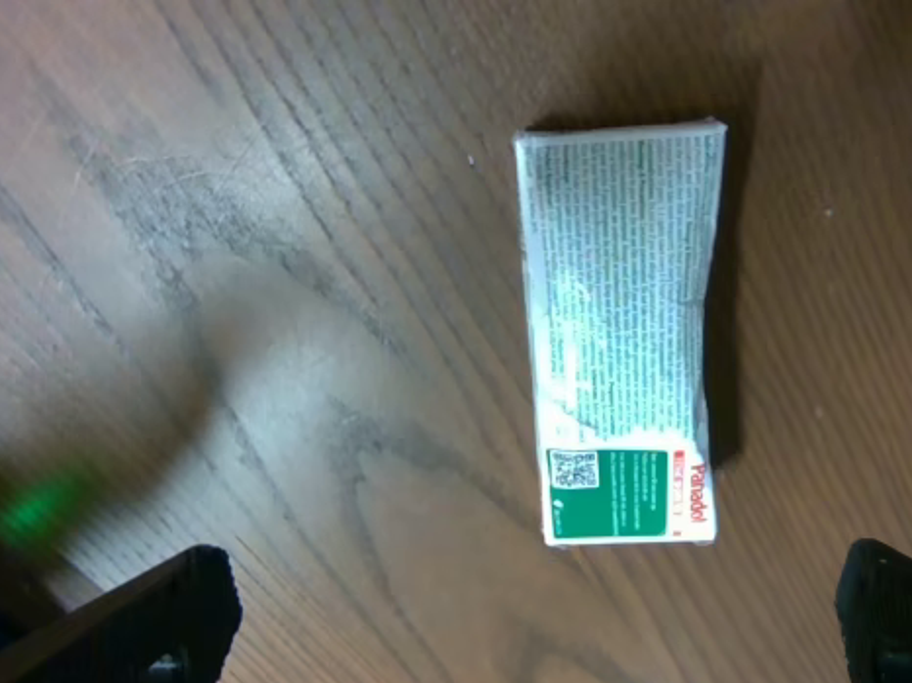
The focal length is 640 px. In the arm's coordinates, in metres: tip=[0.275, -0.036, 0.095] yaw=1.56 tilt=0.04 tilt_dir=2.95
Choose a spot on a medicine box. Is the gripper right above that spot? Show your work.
Medicine box: pixel (625, 335)
Where the gripper would land: (516, 321)
Offset right in the picture: about 0.027 m
Offset up in the picture: about 0.009 m (measured parallel to the ground, though from here the point appears below the landing spot)
Picture right, in the arm's axes = (cos(yaw), sin(yaw)) = (cos(1.56), sin(1.56)) = (0.011, 1.000)
Picture up, in the arm's axes = (-sin(yaw), cos(yaw)) = (-1.000, 0.011)
Move = offset right * picture right + offset up * picture up = 0.027 * (0.011, 1.000) + 0.009 * (-1.000, 0.011) = (-0.009, 0.027) m
New position = tip + move = (0.275, -0.036) + (-0.009, 0.027) = (0.266, -0.009) m
Length of the move = sqrt((-0.009)^2 + 0.027^2) = 0.028 m
Lined up (within 0.02 m)? 0.028 >= 0.02, so no
